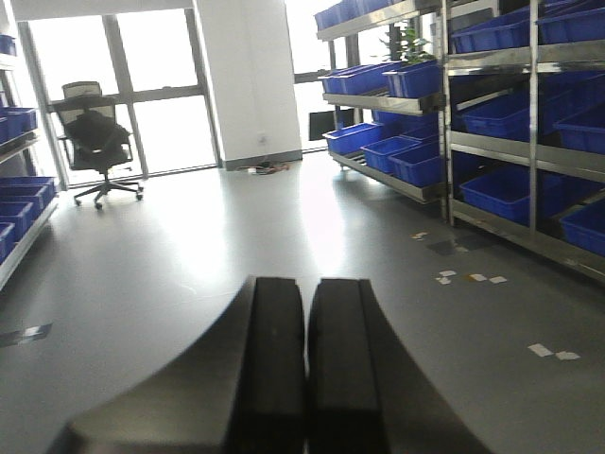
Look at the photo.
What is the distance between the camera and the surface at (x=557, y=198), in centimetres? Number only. 219.5
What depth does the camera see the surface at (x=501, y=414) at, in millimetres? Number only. 1299
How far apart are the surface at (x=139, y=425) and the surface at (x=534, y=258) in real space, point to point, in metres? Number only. 2.435
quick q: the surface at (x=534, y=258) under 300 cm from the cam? yes
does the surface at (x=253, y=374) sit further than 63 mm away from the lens yes
